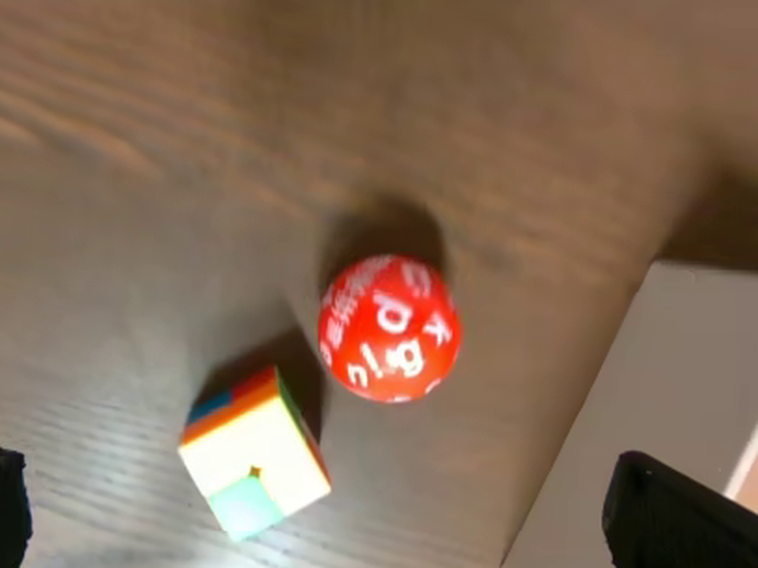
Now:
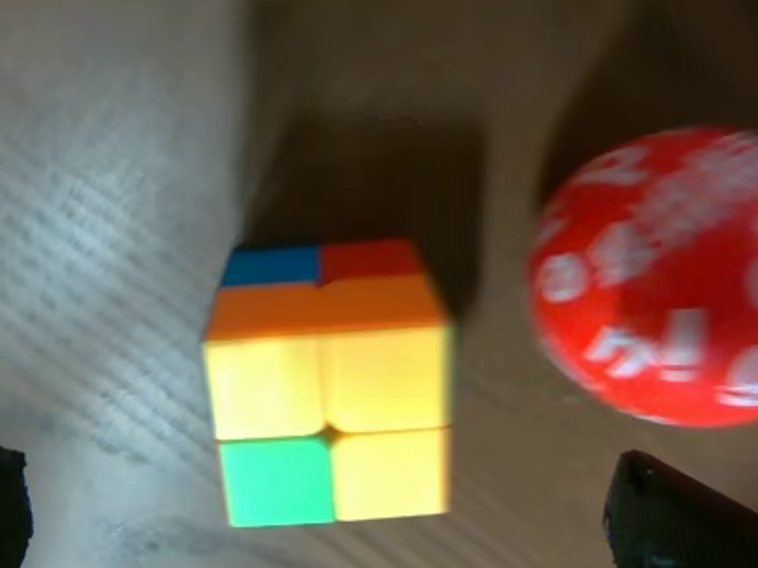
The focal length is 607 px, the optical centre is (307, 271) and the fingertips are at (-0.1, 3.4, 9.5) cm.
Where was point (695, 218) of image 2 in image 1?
[351, 304]
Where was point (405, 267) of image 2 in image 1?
[267, 378]
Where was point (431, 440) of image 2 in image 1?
[304, 453]
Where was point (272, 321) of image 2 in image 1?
[209, 425]
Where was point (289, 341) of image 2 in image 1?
[218, 429]
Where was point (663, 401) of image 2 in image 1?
[388, 388]
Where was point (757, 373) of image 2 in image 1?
[404, 359]
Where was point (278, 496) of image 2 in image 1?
[248, 515]
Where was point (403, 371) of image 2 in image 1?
[274, 423]
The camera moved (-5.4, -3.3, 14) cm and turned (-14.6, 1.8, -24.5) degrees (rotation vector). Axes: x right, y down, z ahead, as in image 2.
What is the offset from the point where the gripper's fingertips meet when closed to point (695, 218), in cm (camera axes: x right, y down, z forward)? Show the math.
In image 1: (351, 304)
Lens distortion: small
Without the rotation = (351, 304) rotated by (14.6, -1.8, 24.5) degrees = (348, 164)
Parallax in x = 348 - 695 = -347 px
Pixels from centre = 348 - 307 = 41 px
Depth = (focal length * move right - pixels from centre * move ahead) / parallax = (607 * (-5.4) - 41 * 14) / (-347) = (-3277.8 - 574) / (-347) = -3851.8 / (-347) = 11.1 cm
Right of the camera = (x - centre x) * depth / focal length = (695 - 307) * 11.1 / 607 = 7.1 cm
Down from the camera = (y - centre y) * depth / focal length = (218 - 271) * 11.1 / 607 = -1.0 cm
From the fingertips = (right, down, depth) - fingertips = (7.1, -1.0, 11.1) - (-0.1, 3.4, 9.5) = (7.2, -4.4, 1.6) cm
Between the fingers? no
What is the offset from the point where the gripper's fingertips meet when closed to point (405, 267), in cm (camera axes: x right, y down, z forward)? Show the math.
In image 1: (267, 378)
Lens distortion: small
Without the rotation = (267, 378) rotated by (14.6, -1.8, 24.5) degrees = (241, 197)
Parallax in x = 241 - 405 = -164 px
Pixels from centre = 241 - 307 = -66 px
Depth = (focal length * move right - pixels from centre * move ahead) / parallax = (607 * (-5.4) - (-66) * 14) / (-164) = (-3277.8 - (-924)) / (-164) = -2353.8 / (-164) = 14.4 cm
Right of the camera = (x - centre x) * depth / focal length = (405 - 307) * 14.4 / 607 = 2.3 cm
Down from the camera = (y - centre y) * depth / focal length = (267 - 271) * 14.4 / 607 = -0.1 cm
From the fingertips = (right, down, depth) - fingertips = (2.3, -0.1, 14.4) - (-0.1, 3.4, 9.5) = (2.4, -3.5, 4.9) cm
Between the fingers? no
